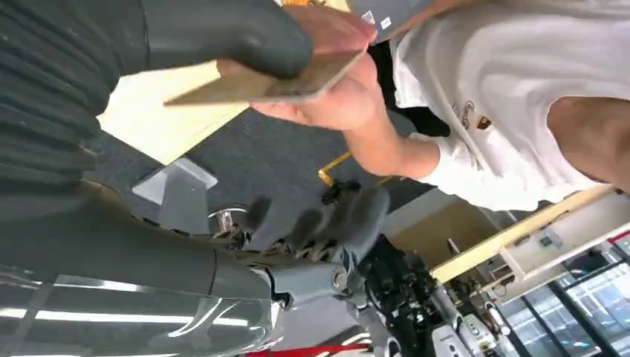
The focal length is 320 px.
Seen from the camera, the spot at <379, 284> lies at a depth of 1.85 meters.
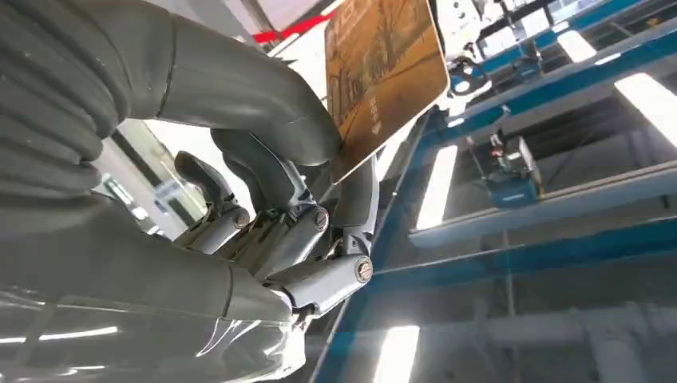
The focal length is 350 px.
Seen from the camera, the spot at <464, 49> lies at a depth of 1.85 meters.
